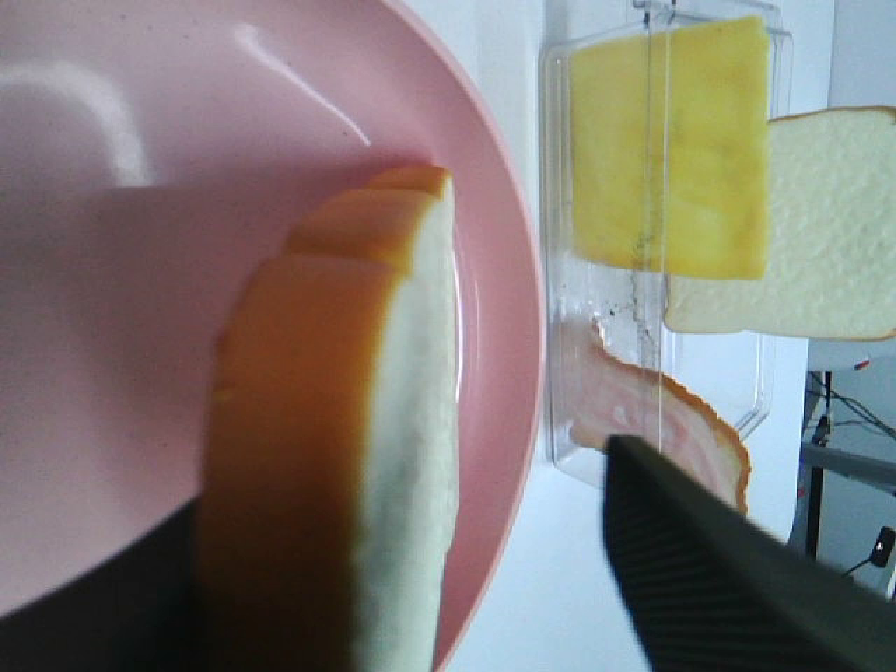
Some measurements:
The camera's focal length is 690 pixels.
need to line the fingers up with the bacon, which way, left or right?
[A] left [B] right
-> [B] right
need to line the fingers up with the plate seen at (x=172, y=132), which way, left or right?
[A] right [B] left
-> [B] left
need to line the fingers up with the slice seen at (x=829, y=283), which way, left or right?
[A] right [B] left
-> [A] right
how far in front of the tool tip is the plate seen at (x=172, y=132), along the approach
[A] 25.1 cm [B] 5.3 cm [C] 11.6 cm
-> [B] 5.3 cm
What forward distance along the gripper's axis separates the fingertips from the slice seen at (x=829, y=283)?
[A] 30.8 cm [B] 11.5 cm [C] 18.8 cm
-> [C] 18.8 cm
